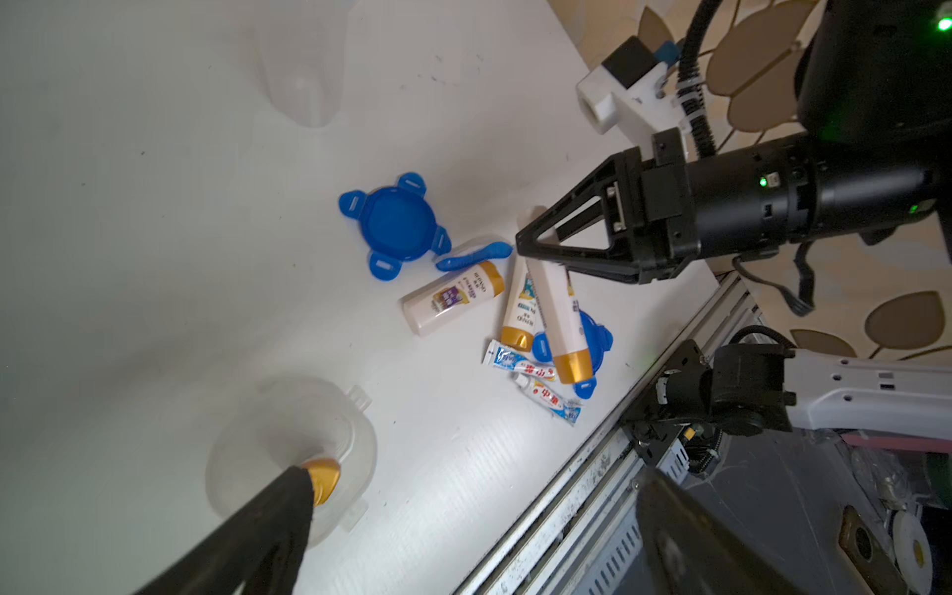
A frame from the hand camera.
> the white bottle, width
(in m) Roughly is fine. Format: JSON
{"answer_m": 0.03}
> How much length does the white bottle have? (in m) Roughly is fine. Format: JSON
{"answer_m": 0.09}
